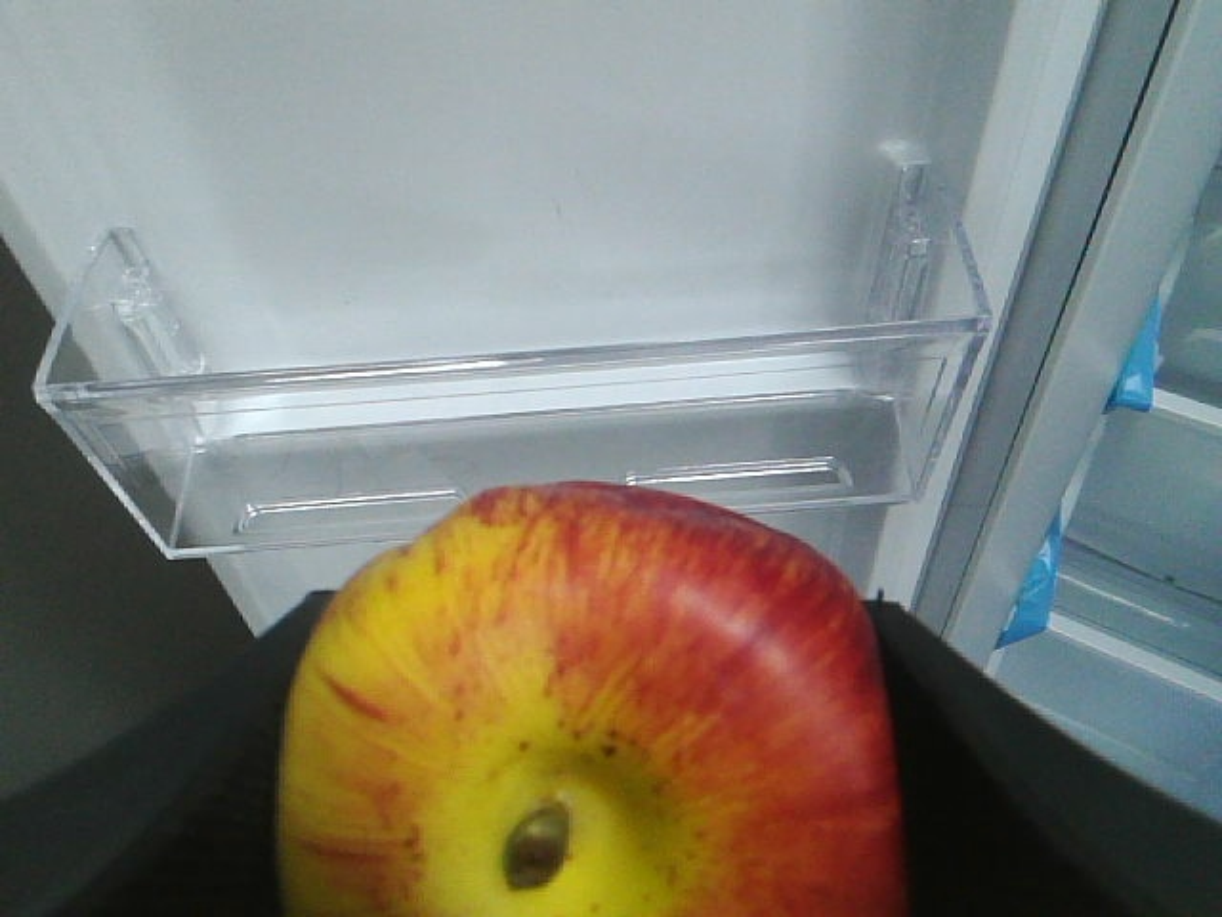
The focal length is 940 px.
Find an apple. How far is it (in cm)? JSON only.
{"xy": [629, 648], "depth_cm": 8.9}
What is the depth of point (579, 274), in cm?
33.6
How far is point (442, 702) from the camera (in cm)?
8.6
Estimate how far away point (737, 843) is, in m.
0.067
